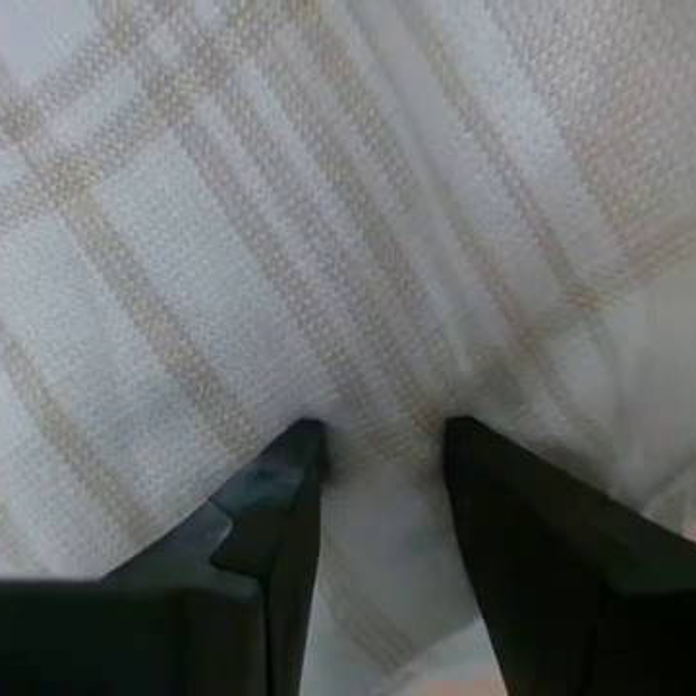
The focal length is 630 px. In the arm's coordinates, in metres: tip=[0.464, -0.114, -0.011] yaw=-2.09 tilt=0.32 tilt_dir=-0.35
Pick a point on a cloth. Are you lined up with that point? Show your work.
Cloth: pixel (111, 232)
Spot straight below the gripper: (377, 450)
Error right in the picture ≈ -0.044 m
Error up in the picture ≈ 0.037 m
Picture right, in the arm's axes = (cos(yaw), sin(yaw)) = (cos(-2.09), sin(-2.09)) = (-0.496, -0.868)
Picture up, in the arm's axes = (-sin(yaw), cos(yaw)) = (0.868, -0.496)
Move = error right · picture right + error up · picture up = -0.044 · (-0.496, -0.868) + 0.037 · (0.868, -0.496) = (0.054, 0.020) m
New position = tip + move = (0.464, -0.114) + (0.054, 0.020) = (0.518, -0.094) m
Distance to move = √(0.054² + 0.020²) = 0.058 m
Lined up (within 0.02 m)? 0.058 ≥ 0.02, so no
